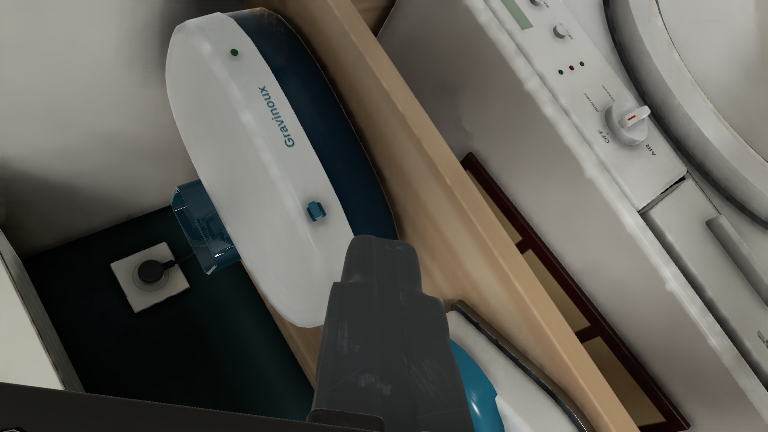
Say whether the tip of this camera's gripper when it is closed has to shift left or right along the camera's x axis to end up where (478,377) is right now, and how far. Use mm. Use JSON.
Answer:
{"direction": "right", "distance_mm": 68}

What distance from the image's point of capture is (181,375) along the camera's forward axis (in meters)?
0.722

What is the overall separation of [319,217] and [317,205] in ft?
0.034

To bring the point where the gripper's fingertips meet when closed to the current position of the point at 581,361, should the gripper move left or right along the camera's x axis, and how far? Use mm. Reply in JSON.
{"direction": "right", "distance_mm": 138}

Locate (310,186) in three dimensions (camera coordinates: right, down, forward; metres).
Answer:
(-0.056, -0.023, 0.381)

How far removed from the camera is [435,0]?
53.4 cm

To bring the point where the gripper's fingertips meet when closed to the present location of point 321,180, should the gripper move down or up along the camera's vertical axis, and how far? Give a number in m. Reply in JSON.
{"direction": "up", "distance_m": 0.043}

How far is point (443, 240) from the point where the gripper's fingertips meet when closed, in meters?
0.243

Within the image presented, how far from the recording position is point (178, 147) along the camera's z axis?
66.9 centimetres

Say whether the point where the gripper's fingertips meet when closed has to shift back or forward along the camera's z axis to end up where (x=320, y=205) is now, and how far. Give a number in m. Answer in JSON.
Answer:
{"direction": "forward", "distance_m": 0.223}

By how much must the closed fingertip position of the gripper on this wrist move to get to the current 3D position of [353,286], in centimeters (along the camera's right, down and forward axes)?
(-0.5, 0.1, -3.4)

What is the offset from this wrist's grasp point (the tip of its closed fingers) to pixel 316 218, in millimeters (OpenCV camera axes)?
(-47, -14, 208)

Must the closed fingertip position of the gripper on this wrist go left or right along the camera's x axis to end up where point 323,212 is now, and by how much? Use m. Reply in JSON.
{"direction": "left", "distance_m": 0.044}

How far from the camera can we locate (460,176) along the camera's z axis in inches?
14.41

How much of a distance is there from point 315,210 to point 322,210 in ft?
0.062

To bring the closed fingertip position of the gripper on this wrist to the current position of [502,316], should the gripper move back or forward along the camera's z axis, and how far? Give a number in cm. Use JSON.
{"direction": "forward", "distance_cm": 21.8}

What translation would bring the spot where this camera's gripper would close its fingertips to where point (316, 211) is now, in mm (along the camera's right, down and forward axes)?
(-46, -19, 203)

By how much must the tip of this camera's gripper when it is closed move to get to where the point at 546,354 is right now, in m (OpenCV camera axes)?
(0.117, 0.082, 0.198)

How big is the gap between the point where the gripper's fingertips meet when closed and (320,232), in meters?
0.232
